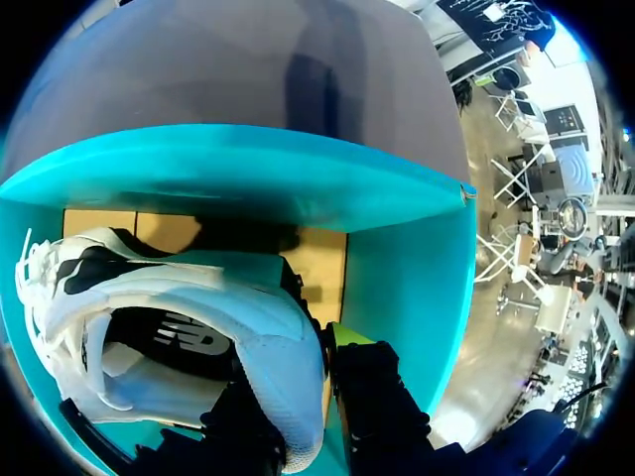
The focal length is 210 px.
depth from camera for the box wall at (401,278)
12.5 cm from the camera.
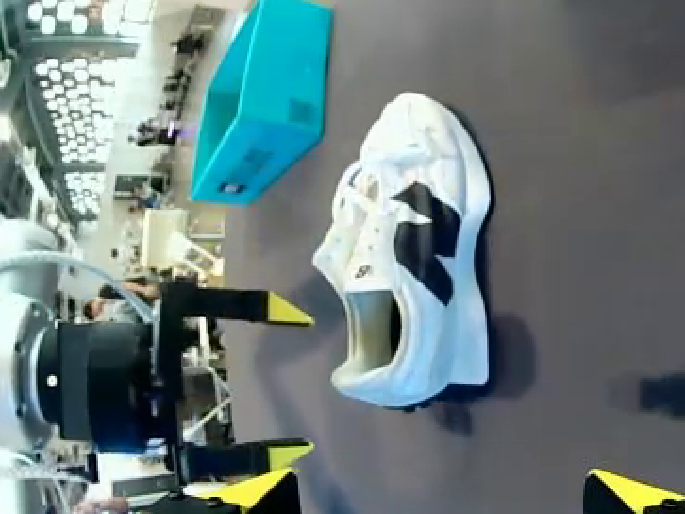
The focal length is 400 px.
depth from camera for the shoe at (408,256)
28.6 cm from the camera.
